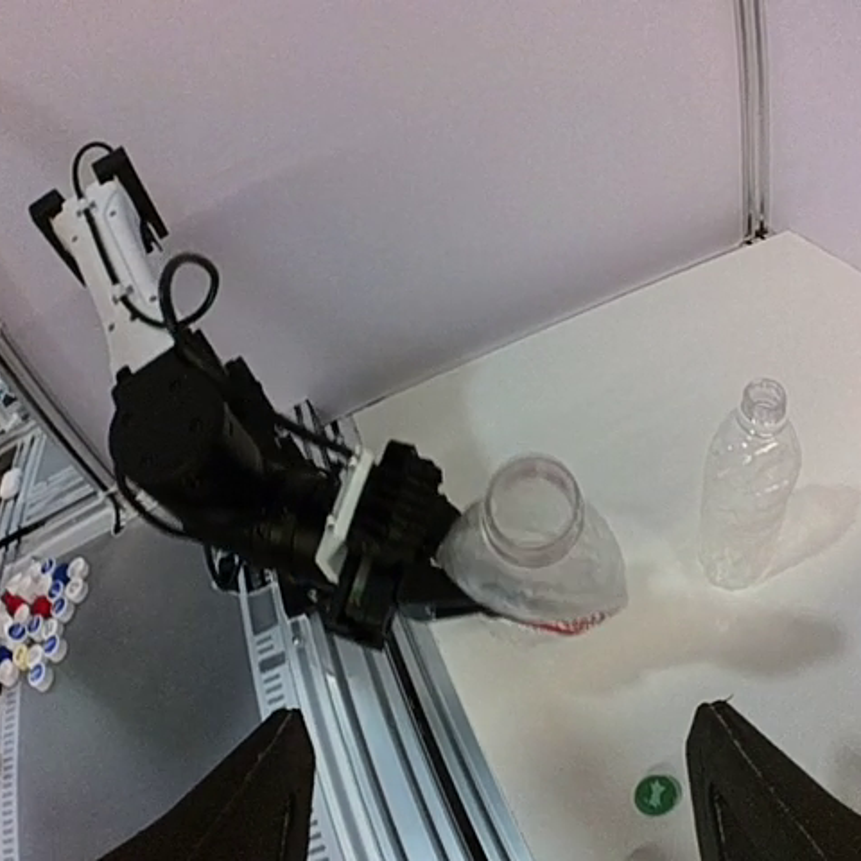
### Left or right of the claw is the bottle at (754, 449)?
Going by the photo, right.

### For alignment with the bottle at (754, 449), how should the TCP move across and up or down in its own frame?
You'd move 6.4 inches to the right and 2.9 inches down.

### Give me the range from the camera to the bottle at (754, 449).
Estimated at 14.0 inches.

